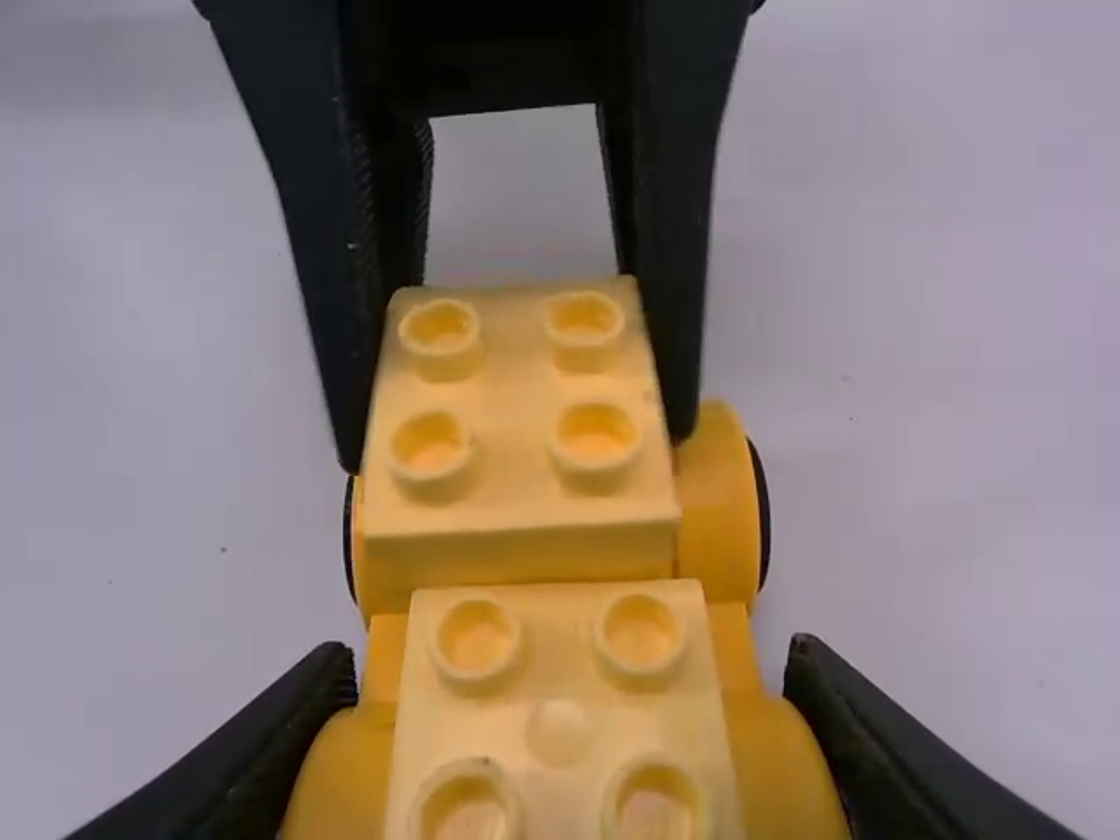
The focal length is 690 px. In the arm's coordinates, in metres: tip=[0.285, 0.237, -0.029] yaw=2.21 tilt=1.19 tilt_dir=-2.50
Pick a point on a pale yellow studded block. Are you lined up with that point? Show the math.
Pale yellow studded block: pixel (534, 412)
Going straight down, the gripper lands at: (566, 679)
Gap right in the picture ≈ -0.003 m
Gap up in the picture ≈ 0.019 m
Picture right, in the arm's axes = (cos(yaw), sin(yaw)) = (cos(2.21), sin(2.21)) = (-0.597, 0.803)
Picture up, in the arm's axes = (-sin(yaw), cos(yaw)) = (-0.803, -0.597)
Move = gap right × picture right + gap up × picture up = -0.003 × (-0.597, 0.803) + 0.019 × (-0.803, -0.597) = (-0.013, -0.014) m
Goal = tip + move = (0.285, 0.237) + (-0.013, -0.014) = (0.272, 0.223) m
Distance to move = √((-0.013)² + (-0.014)²) = 0.019 m
Lined up (within 0.02 m)? 0.019 < 0.02, so yes
